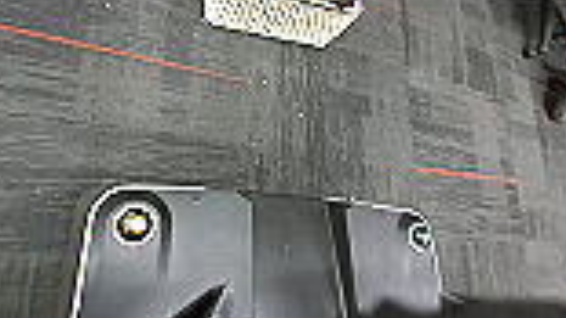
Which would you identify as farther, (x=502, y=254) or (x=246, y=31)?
(x=502, y=254)

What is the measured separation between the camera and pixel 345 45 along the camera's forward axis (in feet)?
3.603

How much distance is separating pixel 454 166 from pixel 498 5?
3.376ft

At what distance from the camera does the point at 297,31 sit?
924 millimetres

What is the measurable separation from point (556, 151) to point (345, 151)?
1.402 meters

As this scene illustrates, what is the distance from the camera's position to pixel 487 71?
4.983ft

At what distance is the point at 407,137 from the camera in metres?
1.159

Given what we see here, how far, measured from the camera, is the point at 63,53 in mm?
669

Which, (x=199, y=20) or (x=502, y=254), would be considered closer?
(x=199, y=20)

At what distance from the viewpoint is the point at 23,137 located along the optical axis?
1.986 feet

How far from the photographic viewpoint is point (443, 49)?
1.377 m

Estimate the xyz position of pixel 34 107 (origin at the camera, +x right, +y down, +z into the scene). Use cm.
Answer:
(-48.6, -10.0, 62.4)

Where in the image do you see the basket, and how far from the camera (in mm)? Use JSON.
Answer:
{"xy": [275, 12], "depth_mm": 841}

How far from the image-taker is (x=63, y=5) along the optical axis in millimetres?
687

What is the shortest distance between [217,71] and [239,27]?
142 mm

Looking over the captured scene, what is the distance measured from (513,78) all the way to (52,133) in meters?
1.896

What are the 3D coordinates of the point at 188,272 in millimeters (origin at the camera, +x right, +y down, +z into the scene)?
(-129, 154, 440)

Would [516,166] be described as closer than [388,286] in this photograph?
No
